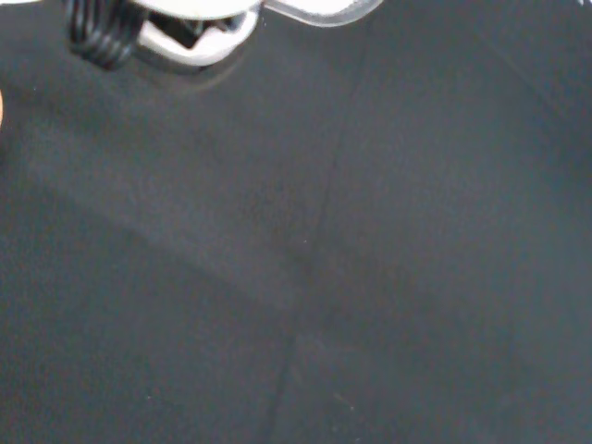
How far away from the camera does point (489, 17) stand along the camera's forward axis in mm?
688

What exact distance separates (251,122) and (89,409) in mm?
215

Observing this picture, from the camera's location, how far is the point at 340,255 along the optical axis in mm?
412

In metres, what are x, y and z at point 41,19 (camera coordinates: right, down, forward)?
(-0.149, -0.118, 0.330)

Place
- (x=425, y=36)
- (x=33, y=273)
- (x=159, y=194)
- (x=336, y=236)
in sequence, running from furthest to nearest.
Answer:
(x=425, y=36) → (x=336, y=236) → (x=159, y=194) → (x=33, y=273)

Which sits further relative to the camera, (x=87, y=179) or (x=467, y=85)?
(x=467, y=85)

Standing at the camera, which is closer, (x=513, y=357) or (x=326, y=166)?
(x=326, y=166)

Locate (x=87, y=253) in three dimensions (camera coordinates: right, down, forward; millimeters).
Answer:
(-112, 16, 301)

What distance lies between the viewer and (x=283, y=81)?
43.5 cm

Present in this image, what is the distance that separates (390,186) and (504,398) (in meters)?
0.199

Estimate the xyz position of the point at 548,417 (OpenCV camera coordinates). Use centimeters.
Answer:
(21.8, 17.0, 49.8)

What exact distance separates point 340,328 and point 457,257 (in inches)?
6.22

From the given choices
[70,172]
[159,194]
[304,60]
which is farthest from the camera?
[304,60]

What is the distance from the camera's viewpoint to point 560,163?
67.3cm

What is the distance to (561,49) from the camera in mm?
789

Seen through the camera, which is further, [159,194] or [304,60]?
[304,60]

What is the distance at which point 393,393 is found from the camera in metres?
0.399

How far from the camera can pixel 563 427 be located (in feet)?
1.659

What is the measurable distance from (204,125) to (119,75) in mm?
60

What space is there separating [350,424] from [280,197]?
0.158m

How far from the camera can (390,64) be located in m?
0.530

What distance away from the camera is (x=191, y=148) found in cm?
36.3

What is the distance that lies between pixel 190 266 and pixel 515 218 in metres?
0.371
